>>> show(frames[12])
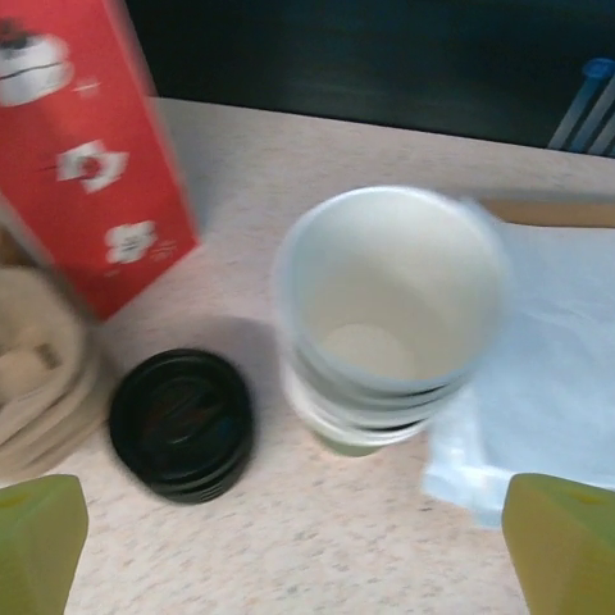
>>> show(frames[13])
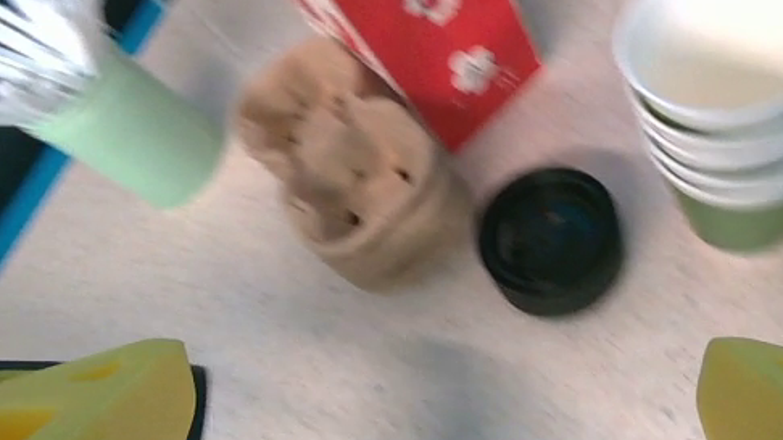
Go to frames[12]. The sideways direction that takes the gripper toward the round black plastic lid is left.
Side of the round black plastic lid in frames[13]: right.
